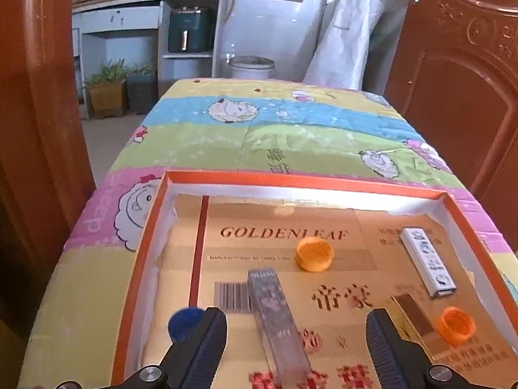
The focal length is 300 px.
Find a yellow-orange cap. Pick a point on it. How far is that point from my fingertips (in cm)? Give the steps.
Where the fingertips would meet: at (298, 314), depth ≈ 13.1 cm
Yellow-orange cap: at (314, 254), depth ≈ 24.2 cm
Ahead = object depth - fingertip depth = 24.2 - 13.1 = 11.1 cm
Right of the fingertips ≈ 1.2 cm
Down from the fingertips ≈ -2.0 cm
Total distance = √(ahead² + right² + down²) = √(11.1² + 1.2² + (-2.0)²) = 11.3 cm
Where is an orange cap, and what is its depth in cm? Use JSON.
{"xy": [455, 325], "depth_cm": 20.9}
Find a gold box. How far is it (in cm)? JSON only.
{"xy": [417, 323], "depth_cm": 19.2}
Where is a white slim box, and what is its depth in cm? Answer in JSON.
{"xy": [428, 261], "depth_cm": 25.5}
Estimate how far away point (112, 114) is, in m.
1.477
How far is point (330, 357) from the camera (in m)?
0.186
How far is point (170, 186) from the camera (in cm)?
26.1
